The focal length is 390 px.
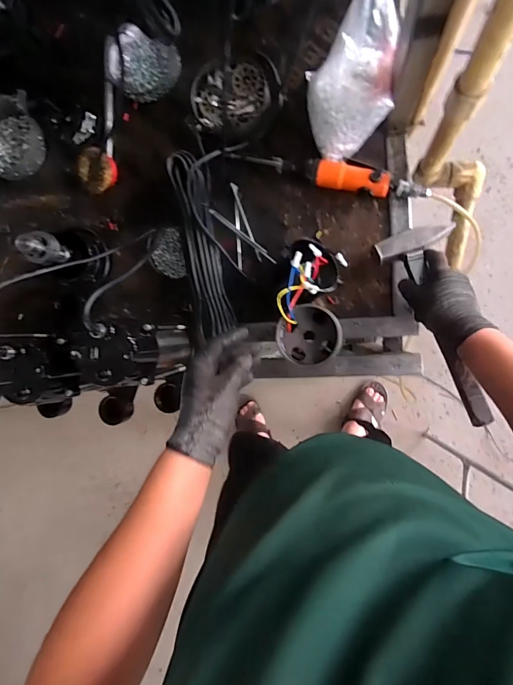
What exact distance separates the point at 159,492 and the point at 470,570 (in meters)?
0.290

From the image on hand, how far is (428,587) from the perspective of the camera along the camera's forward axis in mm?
264

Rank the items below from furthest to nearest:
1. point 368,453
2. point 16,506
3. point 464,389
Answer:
point 16,506 > point 464,389 > point 368,453

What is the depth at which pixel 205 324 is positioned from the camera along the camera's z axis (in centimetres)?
65.9

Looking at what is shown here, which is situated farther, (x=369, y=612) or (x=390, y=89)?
(x=390, y=89)

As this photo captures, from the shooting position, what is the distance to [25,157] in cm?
76.7

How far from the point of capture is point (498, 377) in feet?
1.497

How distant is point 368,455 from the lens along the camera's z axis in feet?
1.445

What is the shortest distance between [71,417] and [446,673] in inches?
71.59

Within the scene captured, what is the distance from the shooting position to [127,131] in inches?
29.08

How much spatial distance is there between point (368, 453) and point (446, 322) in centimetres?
20.9

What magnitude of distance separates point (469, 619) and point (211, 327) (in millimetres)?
504

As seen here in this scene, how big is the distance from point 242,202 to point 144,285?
238mm

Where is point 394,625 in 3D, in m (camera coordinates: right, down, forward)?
(0.087, 0.177, 0.242)

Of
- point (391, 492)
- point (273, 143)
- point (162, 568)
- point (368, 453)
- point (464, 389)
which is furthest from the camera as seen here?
point (273, 143)

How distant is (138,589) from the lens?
37.3cm

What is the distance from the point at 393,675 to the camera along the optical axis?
0.215 metres

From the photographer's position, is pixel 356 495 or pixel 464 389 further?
pixel 464 389

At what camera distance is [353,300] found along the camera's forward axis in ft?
2.210

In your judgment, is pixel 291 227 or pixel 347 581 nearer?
pixel 347 581

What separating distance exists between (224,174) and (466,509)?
61.0 centimetres

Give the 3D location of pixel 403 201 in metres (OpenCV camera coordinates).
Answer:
(0.244, -0.235, 0.643)

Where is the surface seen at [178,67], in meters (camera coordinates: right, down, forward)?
(-0.144, -0.507, 0.713)
